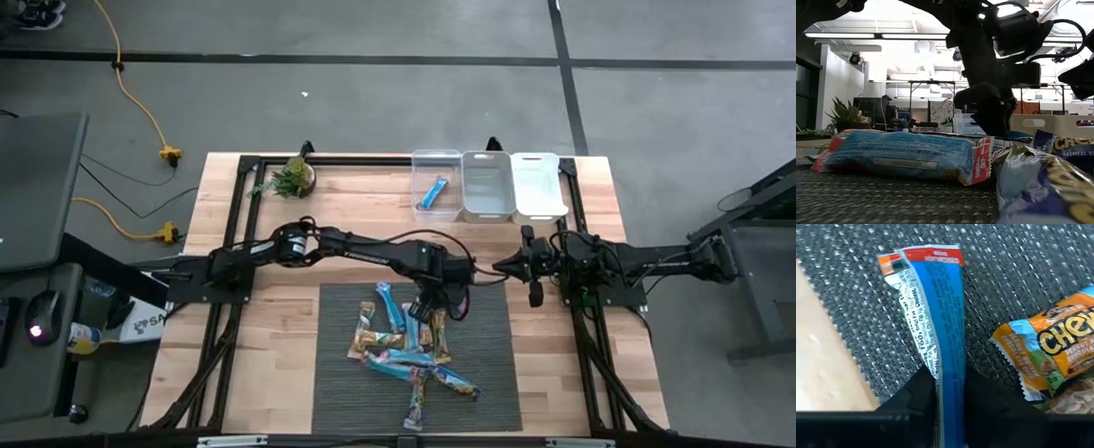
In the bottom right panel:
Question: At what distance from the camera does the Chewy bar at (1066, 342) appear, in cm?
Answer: 9 cm

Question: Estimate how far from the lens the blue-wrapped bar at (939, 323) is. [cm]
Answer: 9 cm

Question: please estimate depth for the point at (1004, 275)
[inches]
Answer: 5 in

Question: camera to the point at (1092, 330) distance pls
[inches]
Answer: 4 in

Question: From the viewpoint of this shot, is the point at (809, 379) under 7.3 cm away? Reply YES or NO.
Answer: NO

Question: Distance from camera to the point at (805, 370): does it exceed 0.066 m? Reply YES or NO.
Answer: YES

